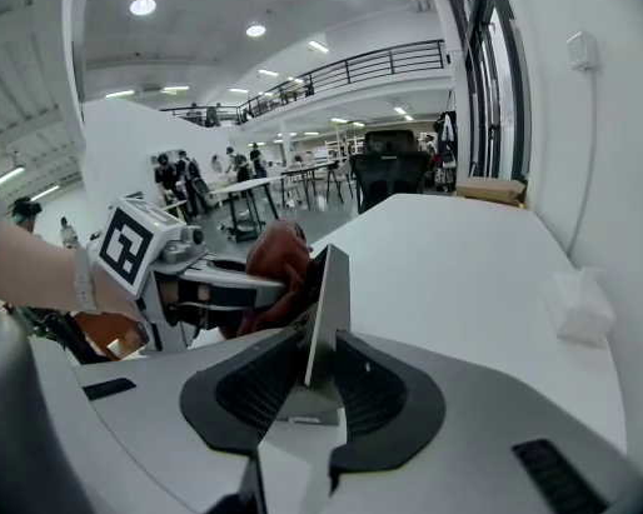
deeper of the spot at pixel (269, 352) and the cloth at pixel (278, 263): The cloth at pixel (278, 263)
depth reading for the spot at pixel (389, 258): 38.3 centimeters
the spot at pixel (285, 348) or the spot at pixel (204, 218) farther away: The spot at pixel (204, 218)
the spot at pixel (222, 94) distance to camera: 410.7 centimeters
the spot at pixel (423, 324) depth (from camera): 23.4 centimeters
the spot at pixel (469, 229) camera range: 45.0 centimeters
